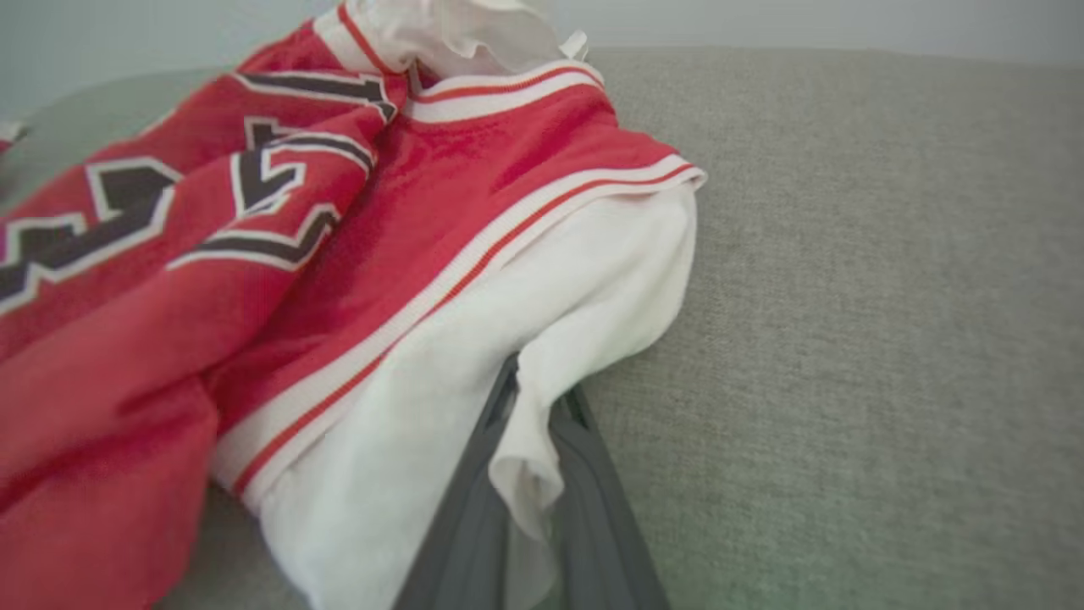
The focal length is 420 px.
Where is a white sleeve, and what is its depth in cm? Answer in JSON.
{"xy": [577, 303], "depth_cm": 10.1}
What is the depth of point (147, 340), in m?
0.08
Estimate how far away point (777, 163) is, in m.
0.14
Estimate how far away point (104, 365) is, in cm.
7.4
